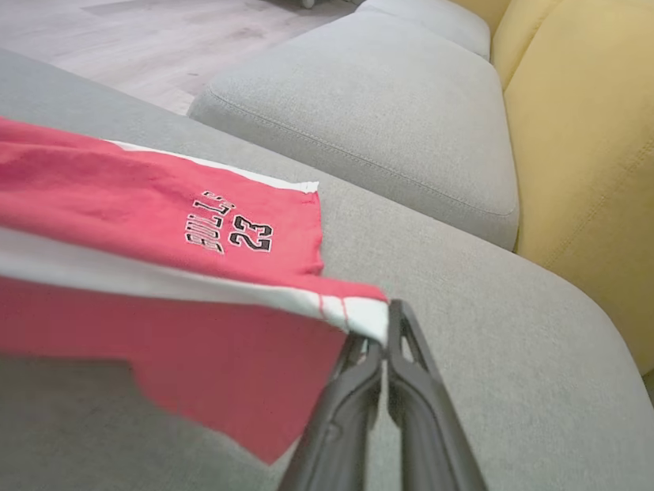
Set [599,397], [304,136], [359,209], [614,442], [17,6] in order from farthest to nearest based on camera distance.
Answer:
[17,6] → [304,136] → [359,209] → [599,397] → [614,442]

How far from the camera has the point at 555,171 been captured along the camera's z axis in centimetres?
61.1

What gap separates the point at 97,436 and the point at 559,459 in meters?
0.285

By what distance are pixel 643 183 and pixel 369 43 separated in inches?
28.02

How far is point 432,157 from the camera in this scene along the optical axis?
62.5 centimetres

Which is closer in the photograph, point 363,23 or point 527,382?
point 527,382

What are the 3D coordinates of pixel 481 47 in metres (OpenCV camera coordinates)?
(0.643, -0.820, 1.614)

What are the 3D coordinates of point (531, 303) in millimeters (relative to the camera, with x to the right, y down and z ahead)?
(210, 59, 374)

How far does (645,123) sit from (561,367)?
0.344 m

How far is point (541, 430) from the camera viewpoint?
10.14 inches

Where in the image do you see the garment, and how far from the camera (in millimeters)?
[70, 196], 281 millimeters

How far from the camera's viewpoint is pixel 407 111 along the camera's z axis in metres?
0.702

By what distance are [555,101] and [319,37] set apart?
1.742ft

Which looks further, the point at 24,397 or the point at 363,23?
the point at 363,23

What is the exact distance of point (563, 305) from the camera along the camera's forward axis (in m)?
0.395

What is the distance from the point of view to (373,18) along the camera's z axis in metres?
1.232

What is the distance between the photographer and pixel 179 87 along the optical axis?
1.367 m

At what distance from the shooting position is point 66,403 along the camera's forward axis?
205 mm
